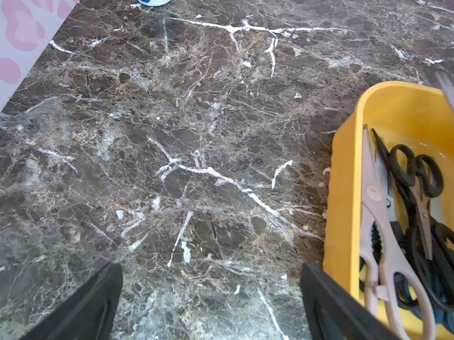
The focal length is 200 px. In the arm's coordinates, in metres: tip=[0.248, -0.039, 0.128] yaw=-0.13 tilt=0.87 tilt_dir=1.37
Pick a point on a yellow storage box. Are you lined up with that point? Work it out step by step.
Yellow storage box: at (407, 112)
Spot straight below the gripper: (202, 260)
Gap right in the picture ≈ 0.228 m
Gap up in the picture ≈ 0.143 m
Picture right, in the arm's axes = (cos(yaw), sin(yaw)) = (cos(-0.13), sin(-0.13)) = (0.992, -0.130)
Picture up, in the arm's axes = (-sin(yaw), cos(yaw)) = (0.130, 0.992)
Move = gap right × picture right + gap up × picture up = 0.228 × (0.992, -0.130) + 0.143 × (0.130, 0.992) = (0.245, 0.112) m
New position = tip + move = (0.248, -0.039) + (0.245, 0.112) = (0.493, 0.073) m
Length of the move = √(0.245² + 0.112²) = 0.269 m
Lined up (within 0.02 m)? 0.269 ≥ 0.02, so no
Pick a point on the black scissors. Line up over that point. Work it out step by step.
Black scissors: at (443, 276)
Spot straight below the gripper: (202, 260)
Gap right in the picture ≈ 0.219 m
Gap up in the picture ≈ -0.013 m
Picture right, in the arm's axes = (cos(yaw), sin(yaw)) = (cos(-0.13), sin(-0.13)) = (0.992, -0.130)
Picture up, in the arm's axes = (-sin(yaw), cos(yaw)) = (0.130, 0.992)
Move = gap right × picture right + gap up × picture up = 0.219 × (0.992, -0.130) + (-0.013) × (0.130, 0.992) = (0.216, -0.041) m
New position = tip + move = (0.248, -0.039) + (0.216, -0.041) = (0.464, -0.080) m
Length of the move = √(0.216² + (-0.041)²) = 0.220 m
Lined up already (within 0.02 m)? 0.220 ≥ 0.02, so no
